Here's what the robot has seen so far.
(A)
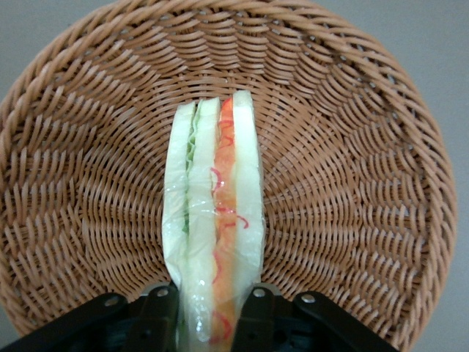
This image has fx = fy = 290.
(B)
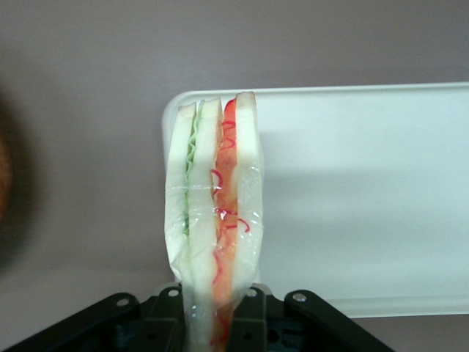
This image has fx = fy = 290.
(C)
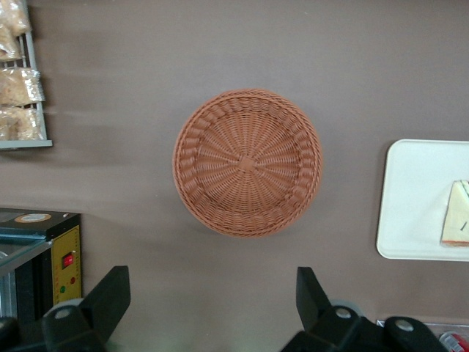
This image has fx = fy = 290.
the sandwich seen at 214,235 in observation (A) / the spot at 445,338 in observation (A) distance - 25.3 cm
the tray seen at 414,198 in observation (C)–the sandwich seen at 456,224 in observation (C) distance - 11.3 cm
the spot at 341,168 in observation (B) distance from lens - 31.3 cm
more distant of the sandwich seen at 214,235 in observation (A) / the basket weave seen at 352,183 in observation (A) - The basket weave
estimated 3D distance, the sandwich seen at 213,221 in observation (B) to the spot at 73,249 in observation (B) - 27.3 cm
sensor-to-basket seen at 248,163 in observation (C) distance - 59.7 cm
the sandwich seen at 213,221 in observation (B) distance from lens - 13.5 cm
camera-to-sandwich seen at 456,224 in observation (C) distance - 62.5 cm
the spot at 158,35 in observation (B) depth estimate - 29.0 cm
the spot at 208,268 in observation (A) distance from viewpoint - 12.4 cm
